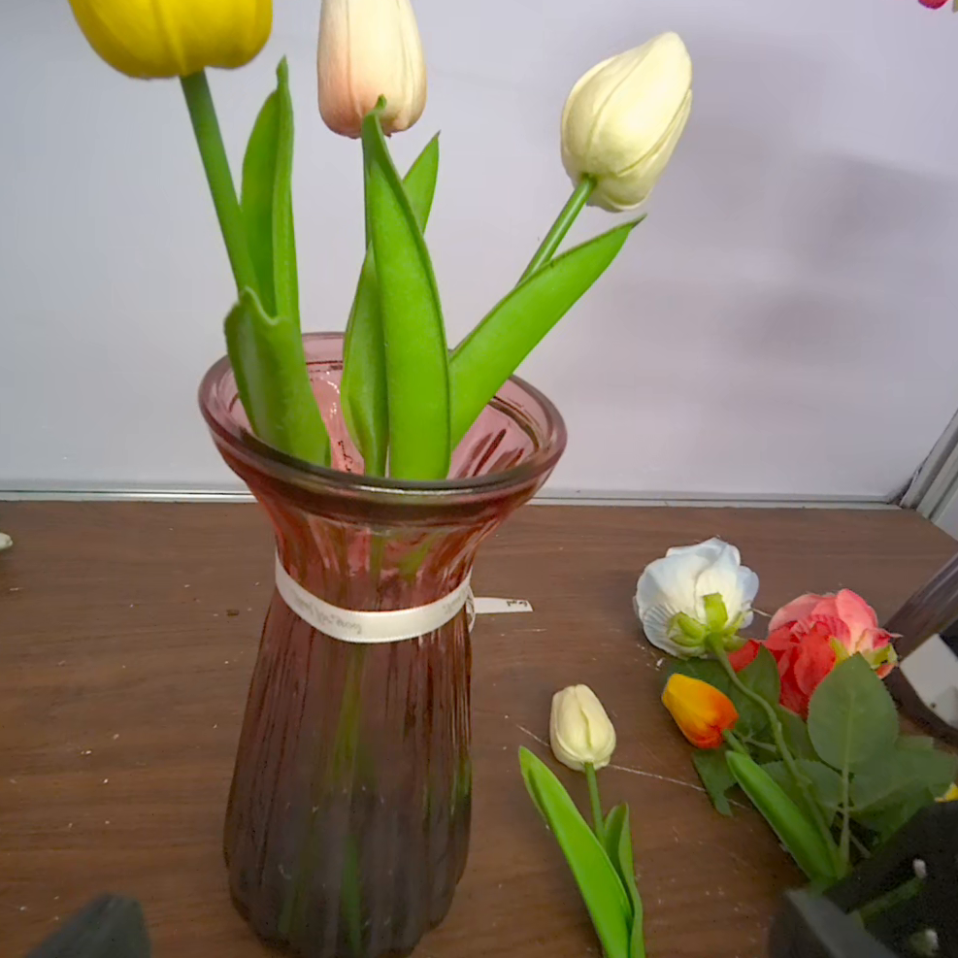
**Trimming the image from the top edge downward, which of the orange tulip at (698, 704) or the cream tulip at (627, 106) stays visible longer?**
The orange tulip.

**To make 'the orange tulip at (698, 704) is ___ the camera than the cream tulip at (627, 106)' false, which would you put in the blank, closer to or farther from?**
Closer to.

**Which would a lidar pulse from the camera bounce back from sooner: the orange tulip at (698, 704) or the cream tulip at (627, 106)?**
The cream tulip.

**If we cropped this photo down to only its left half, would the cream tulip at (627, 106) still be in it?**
No.

